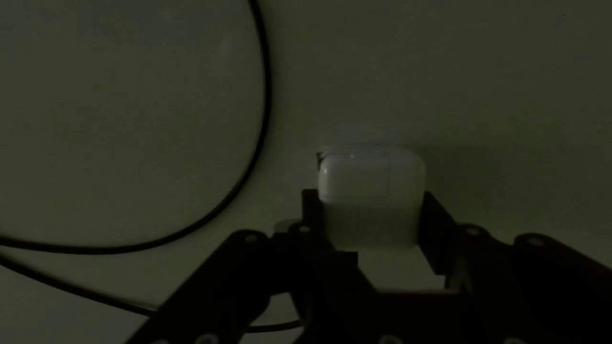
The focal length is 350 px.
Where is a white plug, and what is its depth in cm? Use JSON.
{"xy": [370, 175], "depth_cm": 14.9}
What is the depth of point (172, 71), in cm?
16.2
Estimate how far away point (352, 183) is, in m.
0.150
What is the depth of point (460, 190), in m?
0.190
